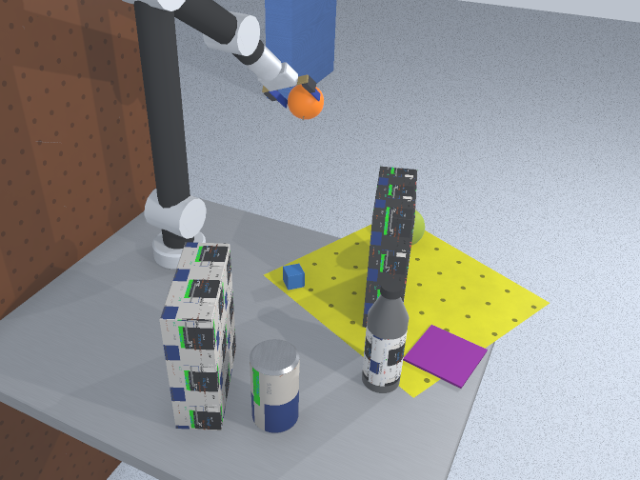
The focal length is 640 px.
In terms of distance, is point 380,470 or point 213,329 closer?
point 213,329

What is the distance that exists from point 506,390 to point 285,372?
1.119 metres

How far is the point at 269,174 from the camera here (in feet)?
8.911

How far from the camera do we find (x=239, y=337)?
1.034 metres

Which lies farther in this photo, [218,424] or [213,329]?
[218,424]

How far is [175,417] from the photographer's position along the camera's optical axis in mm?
866

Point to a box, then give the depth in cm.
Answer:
(390, 231), 95.0 cm

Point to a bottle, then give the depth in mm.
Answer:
(385, 339), 887 mm

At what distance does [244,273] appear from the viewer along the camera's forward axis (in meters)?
1.173

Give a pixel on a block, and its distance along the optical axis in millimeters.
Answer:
(293, 276), 1125 millimeters

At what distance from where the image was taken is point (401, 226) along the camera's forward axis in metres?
0.942

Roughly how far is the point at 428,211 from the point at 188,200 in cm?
153.0

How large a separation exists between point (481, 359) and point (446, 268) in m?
0.238

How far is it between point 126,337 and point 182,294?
27.8cm

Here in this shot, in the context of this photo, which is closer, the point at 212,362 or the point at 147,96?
the point at 212,362

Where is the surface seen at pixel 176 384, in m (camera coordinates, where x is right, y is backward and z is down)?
(-0.188, -0.829, 0.189)

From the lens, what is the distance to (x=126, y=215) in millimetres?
1288

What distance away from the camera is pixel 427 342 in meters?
1.034

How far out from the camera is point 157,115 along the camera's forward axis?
3.357 ft

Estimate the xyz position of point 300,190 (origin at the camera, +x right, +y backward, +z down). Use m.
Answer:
(-0.081, -2.611, -0.201)
